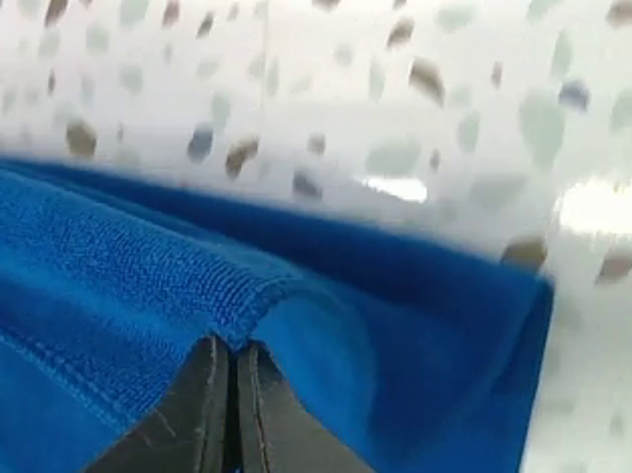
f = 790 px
The scene depth at pixel <238, 443> is 9.7 centimeters.
Between pixel <443, 129> and pixel <212, 419>, the one lying at greater depth is pixel <443, 129>.
Depth-wise, of pixel <51, 85> and pixel <482, 160>, the nearer is pixel <482, 160>.
Looking at pixel <431, 288> and pixel <162, 246>, what sits nearer the lens is pixel <162, 246>.
Straight-line distance, pixel <431, 288> to pixel <482, 160>: 5.2 centimeters.
The direct distance between pixel <162, 246> and pixel <51, 85> works out to 28.0 centimeters.
